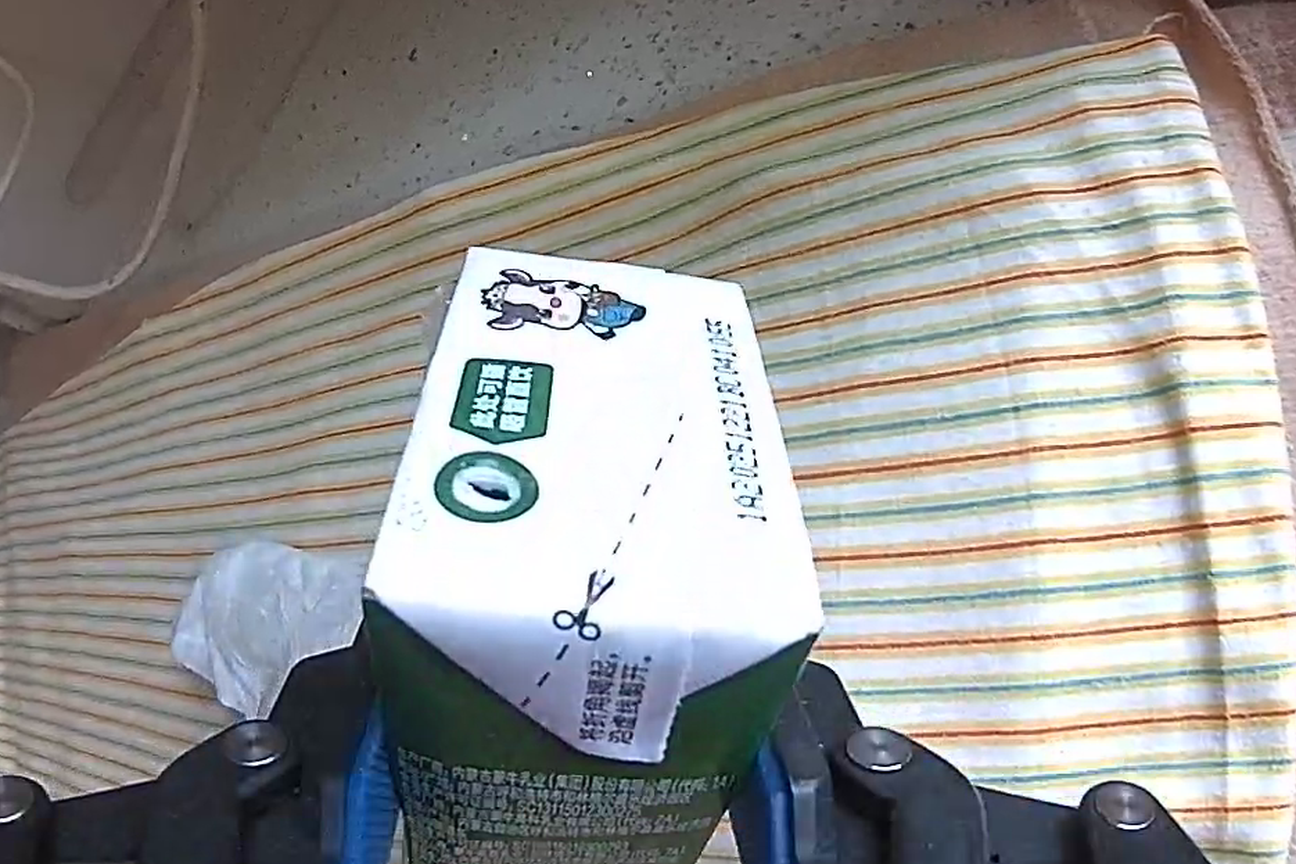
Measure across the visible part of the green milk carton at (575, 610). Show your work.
Physical span ≈ 4.0 cm
Opposite edges: (365, 582), (809, 643)
Span in pixels = √((809 − 365)² + (643 − 582)²) = 448 px
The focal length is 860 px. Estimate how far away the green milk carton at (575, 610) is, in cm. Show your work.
Depth = focal length × physical span / span in pixels = 860 × 4.0 / 448 = 7.7 cm
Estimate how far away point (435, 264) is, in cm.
26.9
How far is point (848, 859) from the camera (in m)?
0.07
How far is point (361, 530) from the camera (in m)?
0.26
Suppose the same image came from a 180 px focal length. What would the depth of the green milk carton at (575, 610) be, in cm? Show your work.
Depth = focal length × physical span / span in pixels = 180 × 4.0 / 448 = 1.6 cm
